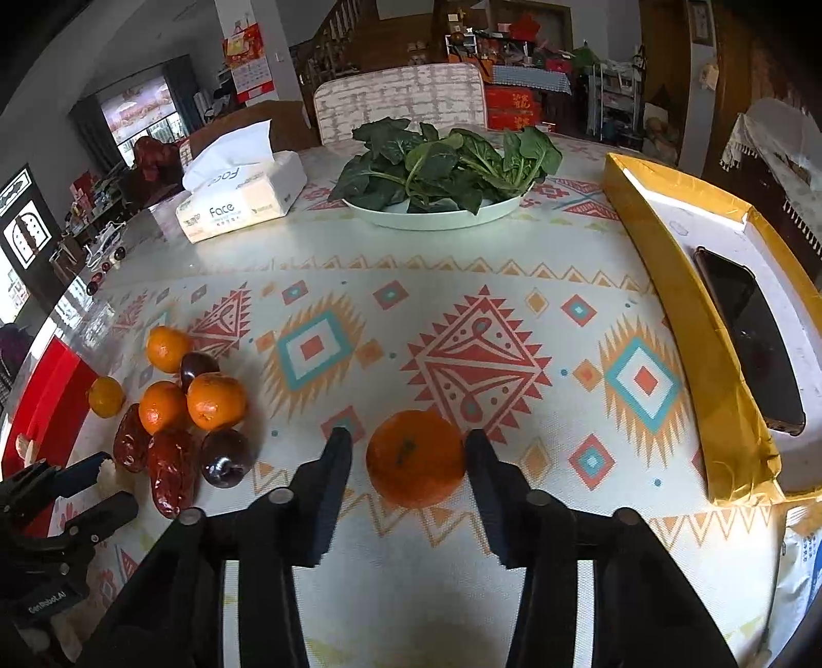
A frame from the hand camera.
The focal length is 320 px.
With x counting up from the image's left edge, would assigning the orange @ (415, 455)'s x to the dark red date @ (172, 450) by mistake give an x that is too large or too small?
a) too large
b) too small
a
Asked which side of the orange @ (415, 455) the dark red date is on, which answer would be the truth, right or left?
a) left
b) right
a
